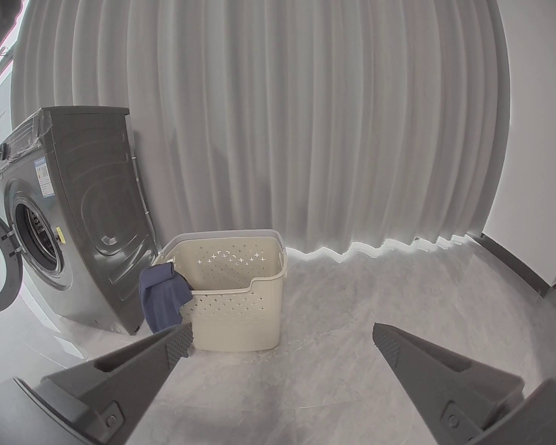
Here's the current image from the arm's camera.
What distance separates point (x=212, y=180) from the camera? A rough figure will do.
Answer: 97 centimeters
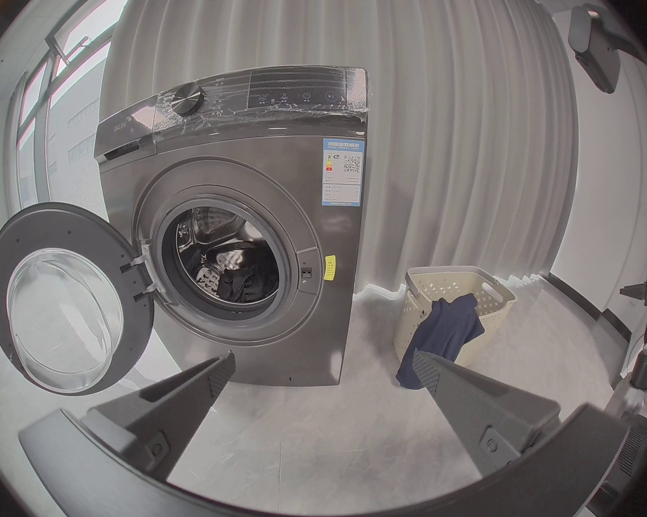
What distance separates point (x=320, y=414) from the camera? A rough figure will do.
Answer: 51 centimeters
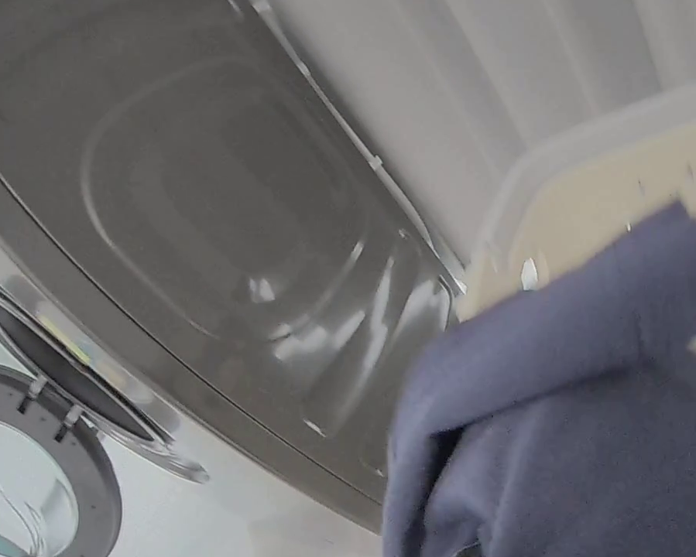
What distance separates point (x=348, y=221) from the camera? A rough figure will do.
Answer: 49 centimeters
